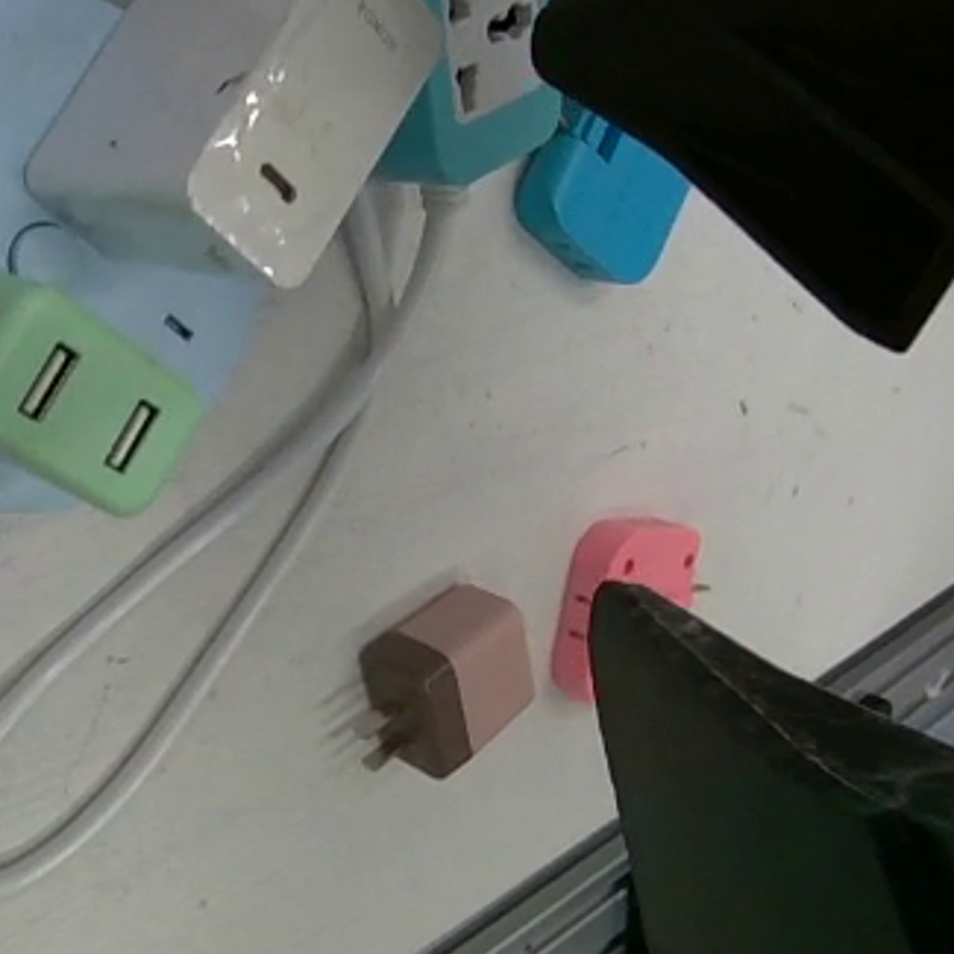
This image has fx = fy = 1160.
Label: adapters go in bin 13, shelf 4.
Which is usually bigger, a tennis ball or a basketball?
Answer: A basketball is usually bigger than a tennis ball.
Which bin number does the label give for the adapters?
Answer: The label says the adapters go in bin 13.
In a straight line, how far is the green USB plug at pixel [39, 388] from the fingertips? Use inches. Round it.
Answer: Approx. 2 inches
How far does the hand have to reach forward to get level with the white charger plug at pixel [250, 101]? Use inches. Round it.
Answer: Approx. 3 inches
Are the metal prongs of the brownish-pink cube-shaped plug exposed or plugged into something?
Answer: The prongs are exposed and not plugged into anything.
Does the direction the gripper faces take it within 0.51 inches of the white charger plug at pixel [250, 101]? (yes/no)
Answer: No
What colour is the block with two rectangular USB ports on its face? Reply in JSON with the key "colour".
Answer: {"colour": "green"}
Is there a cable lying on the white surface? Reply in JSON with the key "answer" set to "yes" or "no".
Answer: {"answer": "yes"}
